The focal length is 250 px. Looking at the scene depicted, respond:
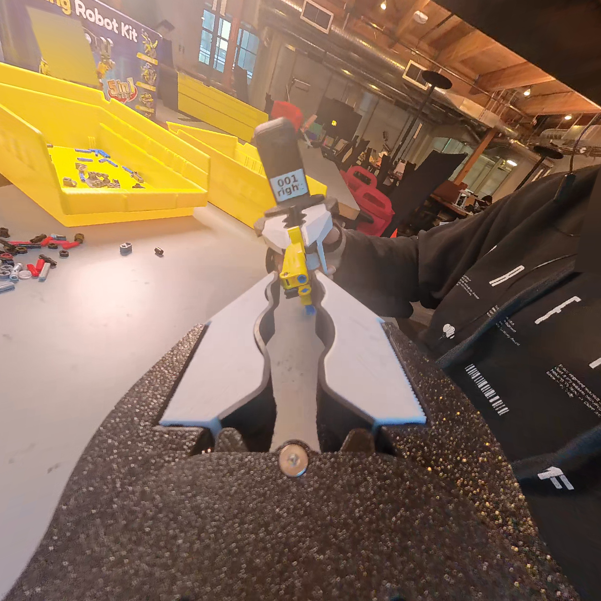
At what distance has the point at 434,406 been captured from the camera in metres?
0.067

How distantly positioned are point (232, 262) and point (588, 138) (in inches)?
264.89

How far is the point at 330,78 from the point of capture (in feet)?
15.823

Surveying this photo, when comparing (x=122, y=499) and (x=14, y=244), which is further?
(x=14, y=244)

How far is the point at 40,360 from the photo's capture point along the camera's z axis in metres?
0.185

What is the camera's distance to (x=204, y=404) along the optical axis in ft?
0.220

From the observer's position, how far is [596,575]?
0.453 feet

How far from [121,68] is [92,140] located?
154 mm

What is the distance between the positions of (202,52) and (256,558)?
5559 millimetres

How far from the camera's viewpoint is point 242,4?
12.805 feet

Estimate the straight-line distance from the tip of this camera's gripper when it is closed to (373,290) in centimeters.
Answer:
29.3

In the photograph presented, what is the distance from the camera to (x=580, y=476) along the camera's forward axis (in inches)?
6.36

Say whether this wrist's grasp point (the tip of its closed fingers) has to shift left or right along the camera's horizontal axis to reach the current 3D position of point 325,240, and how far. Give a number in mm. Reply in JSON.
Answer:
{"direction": "right", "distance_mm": 28}

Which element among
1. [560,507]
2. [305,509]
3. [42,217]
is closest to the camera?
[305,509]

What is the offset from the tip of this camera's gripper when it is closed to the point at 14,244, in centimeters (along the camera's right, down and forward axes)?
(-28.4, -4.1, 9.7)

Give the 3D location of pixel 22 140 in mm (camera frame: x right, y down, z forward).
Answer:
(-283, -163, 257)

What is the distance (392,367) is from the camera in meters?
0.078

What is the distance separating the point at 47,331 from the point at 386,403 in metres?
0.262

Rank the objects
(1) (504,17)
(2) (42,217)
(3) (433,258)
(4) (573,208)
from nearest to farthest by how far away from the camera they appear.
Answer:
(4) (573,208)
(2) (42,217)
(3) (433,258)
(1) (504,17)

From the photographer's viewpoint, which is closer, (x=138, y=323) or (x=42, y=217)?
(x=138, y=323)

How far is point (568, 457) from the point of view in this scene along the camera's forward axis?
166mm

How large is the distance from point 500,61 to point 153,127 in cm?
644.5

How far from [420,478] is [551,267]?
0.981 feet

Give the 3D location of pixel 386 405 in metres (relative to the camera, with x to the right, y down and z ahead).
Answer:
(0.023, 0.028, 0.067)

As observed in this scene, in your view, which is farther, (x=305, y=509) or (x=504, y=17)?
(x=504, y=17)

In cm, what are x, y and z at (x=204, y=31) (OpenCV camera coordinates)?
(-142.9, -401.2, 375.6)

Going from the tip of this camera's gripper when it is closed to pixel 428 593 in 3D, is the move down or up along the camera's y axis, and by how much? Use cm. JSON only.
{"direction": "down", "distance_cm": 5.7}
